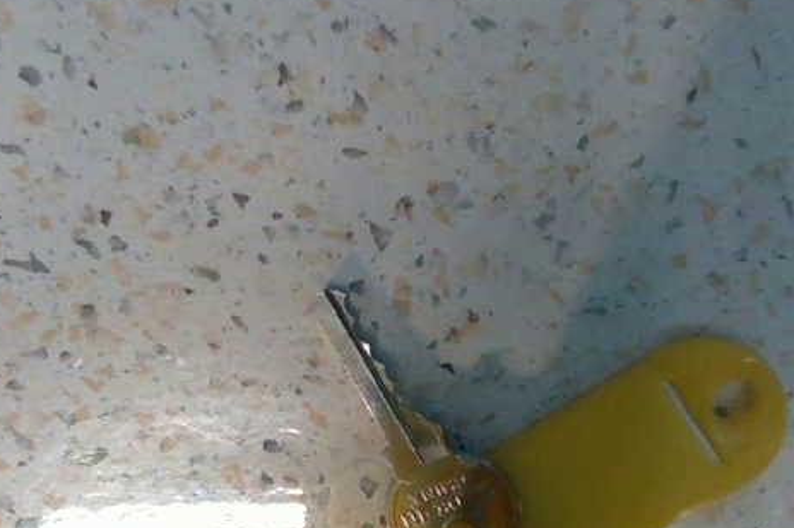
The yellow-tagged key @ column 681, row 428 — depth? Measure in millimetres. 90 millimetres, roughly.
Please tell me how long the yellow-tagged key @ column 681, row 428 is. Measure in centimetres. About 4 centimetres.
